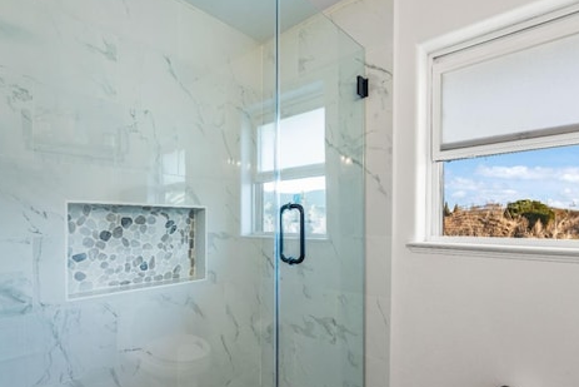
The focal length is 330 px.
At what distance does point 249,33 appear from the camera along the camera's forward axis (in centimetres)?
212

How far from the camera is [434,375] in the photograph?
1.50 m

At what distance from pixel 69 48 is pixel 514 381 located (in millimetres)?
2351

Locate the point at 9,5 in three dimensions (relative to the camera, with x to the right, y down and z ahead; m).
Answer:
(-1.09, -0.72, 1.39)

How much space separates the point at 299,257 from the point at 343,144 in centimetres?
64

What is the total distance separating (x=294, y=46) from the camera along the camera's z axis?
1.88 meters

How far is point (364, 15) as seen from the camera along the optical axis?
1.90m

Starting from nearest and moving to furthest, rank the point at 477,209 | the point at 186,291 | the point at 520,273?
the point at 520,273 < the point at 477,209 < the point at 186,291

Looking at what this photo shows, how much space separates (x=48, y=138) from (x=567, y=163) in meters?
2.15

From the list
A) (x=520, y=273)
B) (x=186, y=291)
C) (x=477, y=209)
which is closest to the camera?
(x=520, y=273)

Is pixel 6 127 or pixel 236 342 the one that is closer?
pixel 6 127

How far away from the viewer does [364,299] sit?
1775 mm

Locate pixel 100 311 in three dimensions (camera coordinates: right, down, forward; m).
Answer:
(-0.91, 0.57, 1.58)

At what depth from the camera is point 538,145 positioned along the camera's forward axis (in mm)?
1389

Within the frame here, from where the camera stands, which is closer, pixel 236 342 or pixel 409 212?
pixel 409 212

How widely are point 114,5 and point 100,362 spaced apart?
171 cm

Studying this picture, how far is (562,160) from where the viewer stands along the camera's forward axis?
1.36 metres

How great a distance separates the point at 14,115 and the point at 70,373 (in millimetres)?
1129

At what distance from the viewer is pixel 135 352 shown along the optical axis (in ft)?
5.47

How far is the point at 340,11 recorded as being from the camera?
6.60 ft

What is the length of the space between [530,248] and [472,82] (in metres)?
0.80

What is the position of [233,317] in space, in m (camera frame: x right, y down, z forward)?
(-0.36, 0.79, 2.06)
